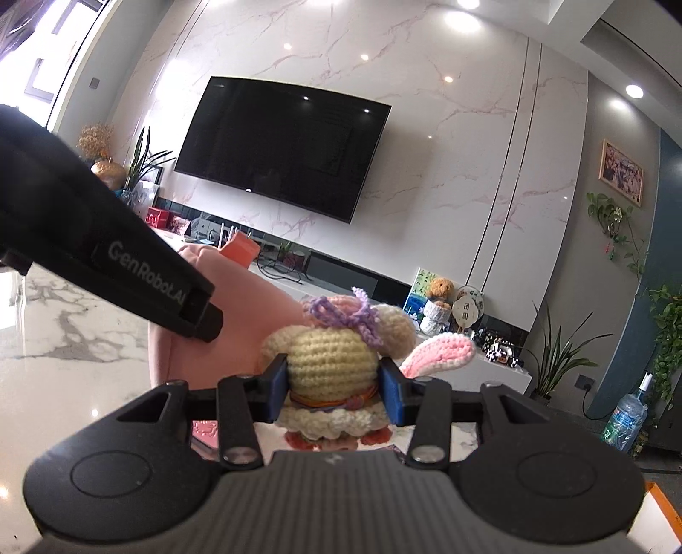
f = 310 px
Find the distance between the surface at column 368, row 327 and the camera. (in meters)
approx. 0.13 m
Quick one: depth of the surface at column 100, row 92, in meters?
approx. 1.72 m
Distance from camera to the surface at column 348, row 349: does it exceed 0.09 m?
yes
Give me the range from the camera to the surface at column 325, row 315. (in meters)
approx. 0.13 m
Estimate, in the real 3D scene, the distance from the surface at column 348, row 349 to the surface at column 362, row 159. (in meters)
approx. 1.58 m
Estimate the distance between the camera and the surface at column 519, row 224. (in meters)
approx. 1.54 m
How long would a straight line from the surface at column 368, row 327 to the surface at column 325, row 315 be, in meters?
approx. 0.02 m
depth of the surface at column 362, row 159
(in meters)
approx. 1.54 m
